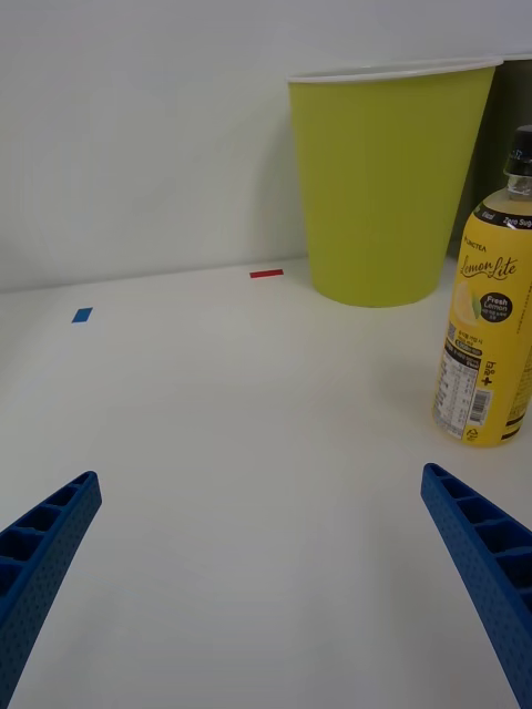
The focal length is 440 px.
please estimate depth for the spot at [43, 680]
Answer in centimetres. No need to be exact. Roughly 21cm.
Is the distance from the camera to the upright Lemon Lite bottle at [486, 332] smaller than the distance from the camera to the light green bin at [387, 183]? Yes.
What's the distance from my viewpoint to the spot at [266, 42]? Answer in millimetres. Roughly 491mm.
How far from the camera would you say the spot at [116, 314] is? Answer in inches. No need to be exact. Roughly 21in.
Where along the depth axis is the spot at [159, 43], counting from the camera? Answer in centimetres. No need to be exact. Roughly 48cm.
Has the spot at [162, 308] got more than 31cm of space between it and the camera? Yes.
